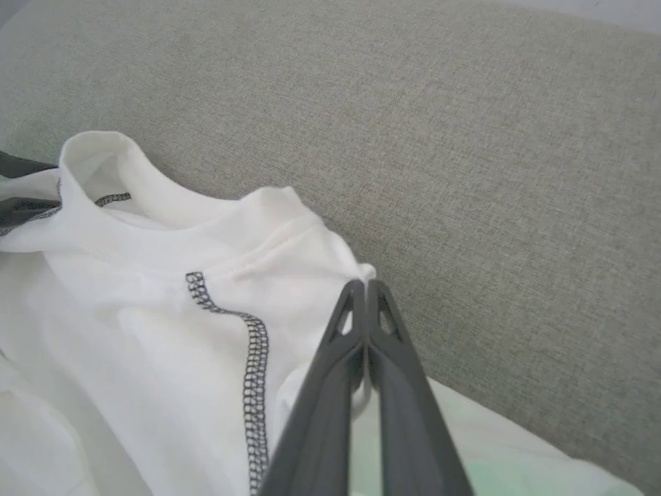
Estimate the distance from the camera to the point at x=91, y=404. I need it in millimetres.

166 millimetres

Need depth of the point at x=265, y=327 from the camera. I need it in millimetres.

148 millimetres

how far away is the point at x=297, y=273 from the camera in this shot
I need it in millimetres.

141 millimetres

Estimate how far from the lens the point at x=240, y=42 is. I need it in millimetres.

261 millimetres

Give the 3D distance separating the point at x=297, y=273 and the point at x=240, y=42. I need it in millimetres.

211 millimetres

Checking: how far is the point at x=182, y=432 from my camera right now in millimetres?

148 millimetres

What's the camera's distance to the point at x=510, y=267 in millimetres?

144 millimetres

